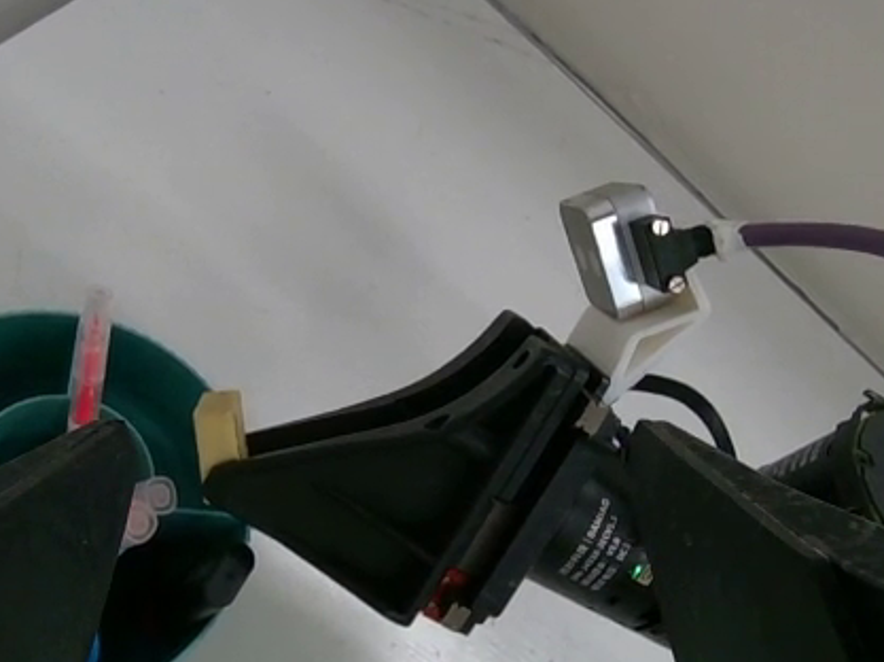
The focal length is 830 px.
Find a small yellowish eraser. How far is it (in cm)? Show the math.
Position in the image: (221, 429)
Opposite edges: (214, 390), (224, 462)
Size in the image = √((224 - 214)² + (462 - 390)²) = 73 px
Real size ≈ 2.5 cm
Distance from the camera = focal length × real size / size in the image = 830 × 2.5 / 73 = 28.4 cm
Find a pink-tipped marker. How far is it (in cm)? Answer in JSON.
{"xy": [94, 329], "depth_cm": 27.1}
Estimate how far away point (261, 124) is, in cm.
52.3
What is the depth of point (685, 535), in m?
0.121
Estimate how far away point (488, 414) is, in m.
0.256
